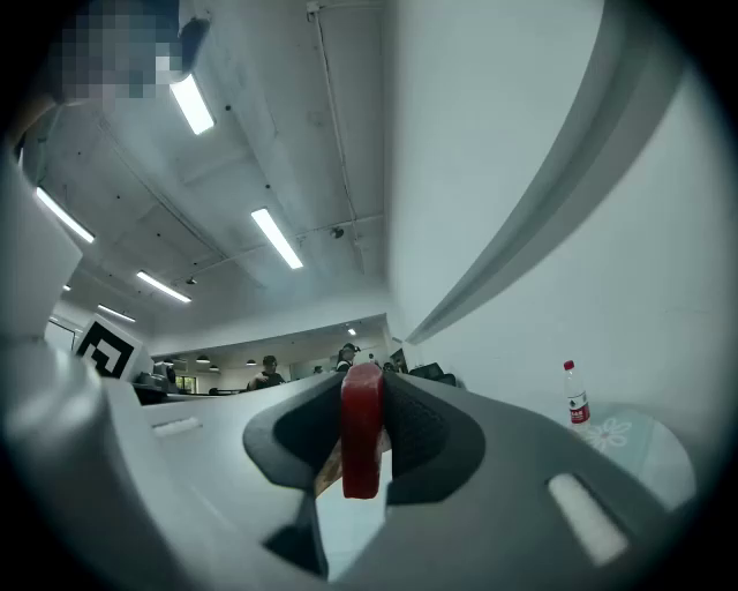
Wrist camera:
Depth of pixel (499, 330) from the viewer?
33.7 inches
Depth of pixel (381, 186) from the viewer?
80.3 inches
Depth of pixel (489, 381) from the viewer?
39.3 inches
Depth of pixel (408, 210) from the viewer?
57.4 inches
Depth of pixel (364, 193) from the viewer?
82.3 inches
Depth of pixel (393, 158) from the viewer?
55.9 inches
